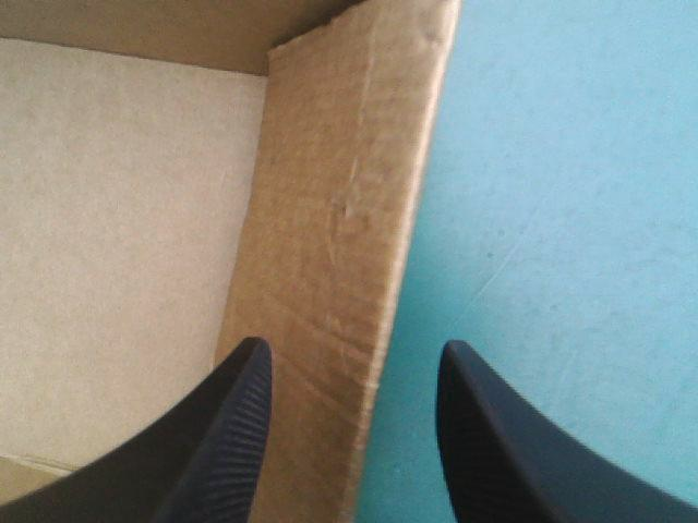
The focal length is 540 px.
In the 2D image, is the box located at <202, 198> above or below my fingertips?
Above.
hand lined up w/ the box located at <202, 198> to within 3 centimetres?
No.
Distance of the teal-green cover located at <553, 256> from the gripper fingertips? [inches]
Roughly 4.8 inches.
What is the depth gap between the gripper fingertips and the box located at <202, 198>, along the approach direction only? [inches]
Roughly 4.4 inches.
